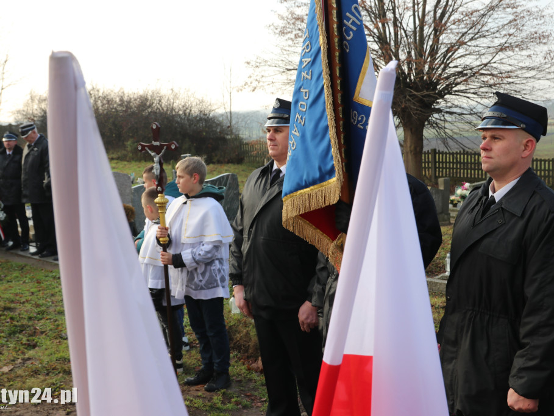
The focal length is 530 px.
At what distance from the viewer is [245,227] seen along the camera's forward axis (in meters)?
3.66

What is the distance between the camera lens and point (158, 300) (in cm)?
470

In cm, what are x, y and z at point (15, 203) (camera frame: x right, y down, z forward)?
(-488, -9, 985)

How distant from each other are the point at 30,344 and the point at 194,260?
262 centimetres

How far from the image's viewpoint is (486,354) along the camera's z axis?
237 centimetres

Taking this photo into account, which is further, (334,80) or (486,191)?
(486,191)

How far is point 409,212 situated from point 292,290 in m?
2.11

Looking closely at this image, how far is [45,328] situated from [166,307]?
88.8 inches

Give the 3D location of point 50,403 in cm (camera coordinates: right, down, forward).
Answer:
(-189, 163, 441)

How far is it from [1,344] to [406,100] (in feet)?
48.2

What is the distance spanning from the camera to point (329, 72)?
1992 mm

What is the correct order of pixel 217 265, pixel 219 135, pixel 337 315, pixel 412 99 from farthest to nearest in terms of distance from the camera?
pixel 219 135 → pixel 412 99 → pixel 217 265 → pixel 337 315

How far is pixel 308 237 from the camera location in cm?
241

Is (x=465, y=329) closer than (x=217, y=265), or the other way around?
(x=465, y=329)

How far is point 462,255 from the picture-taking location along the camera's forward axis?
254 cm

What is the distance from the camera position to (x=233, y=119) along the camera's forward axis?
26.0 metres

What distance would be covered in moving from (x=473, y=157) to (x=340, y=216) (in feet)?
66.9

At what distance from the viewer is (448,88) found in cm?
1793

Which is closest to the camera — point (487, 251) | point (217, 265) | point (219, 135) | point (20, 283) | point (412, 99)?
point (487, 251)

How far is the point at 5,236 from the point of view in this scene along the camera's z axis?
10483 mm

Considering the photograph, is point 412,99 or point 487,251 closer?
point 487,251

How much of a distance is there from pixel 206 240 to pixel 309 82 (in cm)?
255

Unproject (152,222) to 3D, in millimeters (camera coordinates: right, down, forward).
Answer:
(-1114, 128, 4738)
